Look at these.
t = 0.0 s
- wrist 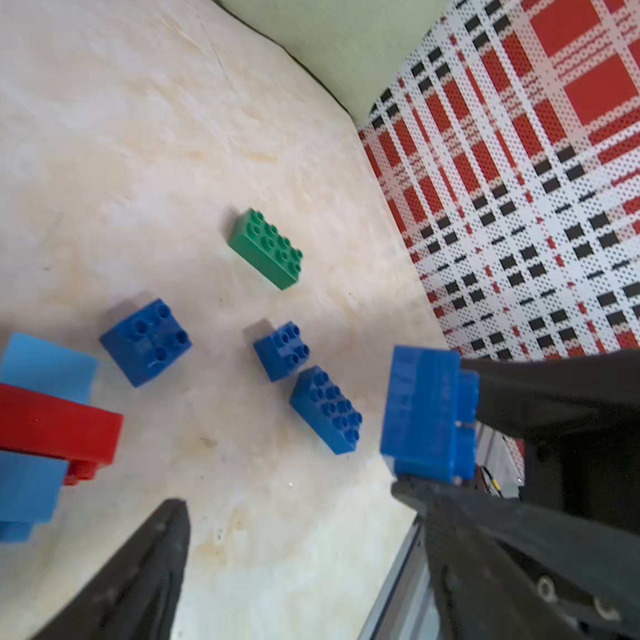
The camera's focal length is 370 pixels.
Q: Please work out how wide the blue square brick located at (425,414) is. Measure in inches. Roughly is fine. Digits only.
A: 1
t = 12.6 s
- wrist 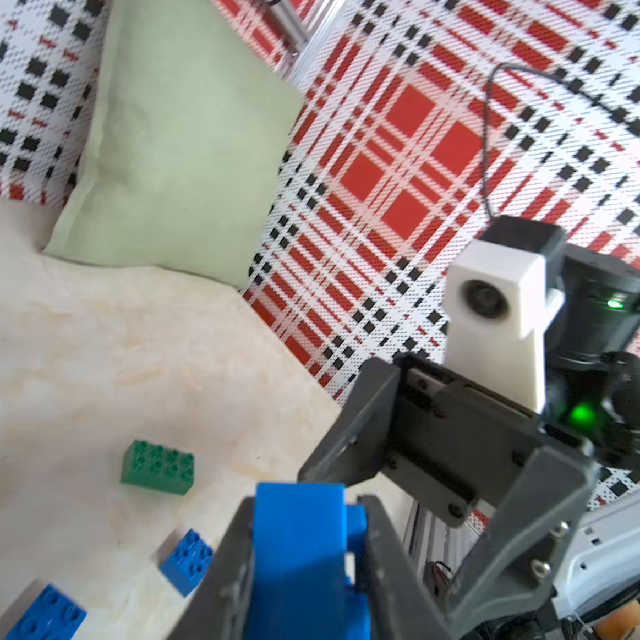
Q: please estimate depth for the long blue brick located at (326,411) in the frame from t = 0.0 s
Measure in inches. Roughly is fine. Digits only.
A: 11
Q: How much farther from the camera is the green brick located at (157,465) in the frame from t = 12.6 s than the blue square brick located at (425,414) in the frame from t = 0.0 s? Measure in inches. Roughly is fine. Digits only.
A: 10
